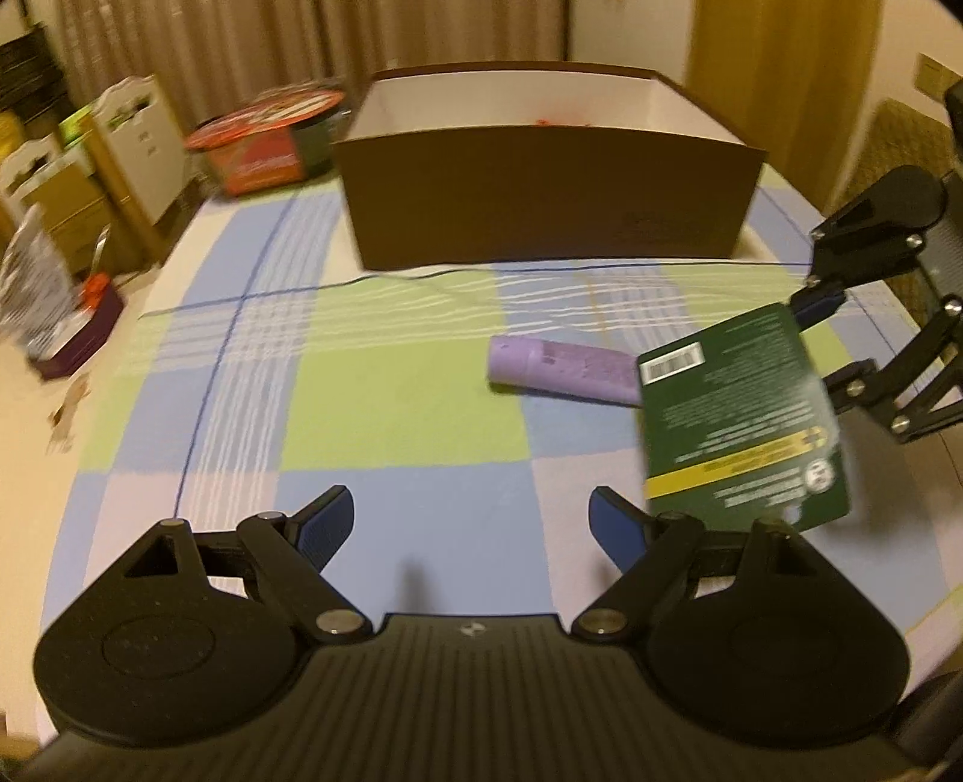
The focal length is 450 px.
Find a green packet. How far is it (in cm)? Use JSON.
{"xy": [740, 430], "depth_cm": 16.9}
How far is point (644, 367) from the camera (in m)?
0.219
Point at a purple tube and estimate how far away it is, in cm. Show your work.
Location: (573, 370)
Endpoints: (561, 393), (569, 344)
Size in the image = √((569 - 561)² + (393 - 344)²) = 50 px
Actual size ≈ 3.0 cm
Depth = focal length × actual size / size in the image = 450 × 3.0 / 50 = 27.0 cm
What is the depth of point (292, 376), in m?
0.289
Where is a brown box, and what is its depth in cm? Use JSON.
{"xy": [479, 161], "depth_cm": 28.3}
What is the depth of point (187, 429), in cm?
26.3
